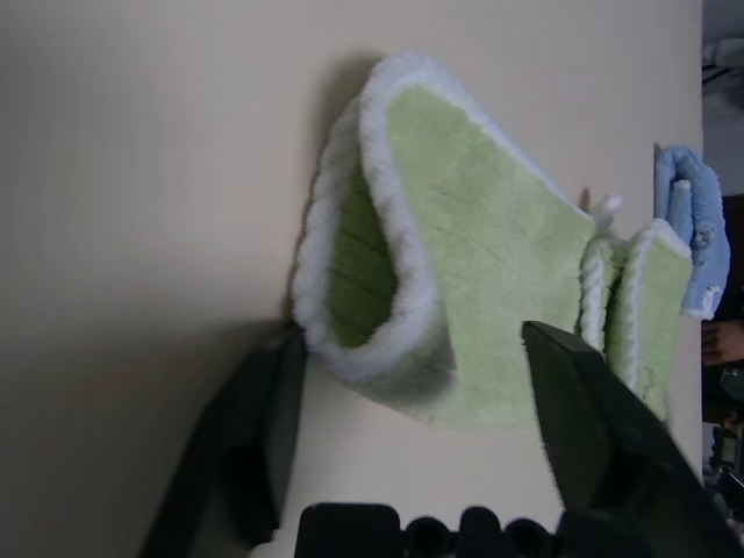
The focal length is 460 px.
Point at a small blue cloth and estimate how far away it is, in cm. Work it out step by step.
Location: (688, 200)
Edge pixels: (678, 145), (705, 318)
Apparent size = sqrt((705 - 678)**2 + (318 - 145)**2) = 175 px
True size ~ 18.3 cm
Depth = focal length * true size / apparent size = 460 * 18.3 / 175 = 48.1 cm
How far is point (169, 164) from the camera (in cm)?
10.3
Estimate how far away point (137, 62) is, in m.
0.098
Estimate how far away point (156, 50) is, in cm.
10.1
